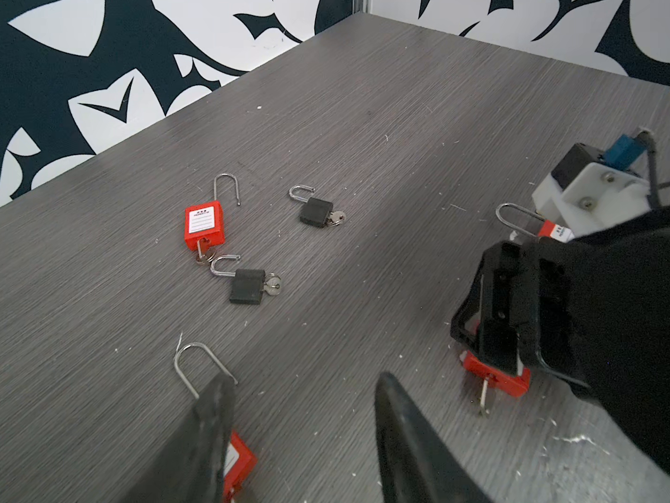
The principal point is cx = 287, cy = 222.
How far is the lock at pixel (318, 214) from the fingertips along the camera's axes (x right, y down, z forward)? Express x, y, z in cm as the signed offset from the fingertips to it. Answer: (2.1, -4.9, 25.3)
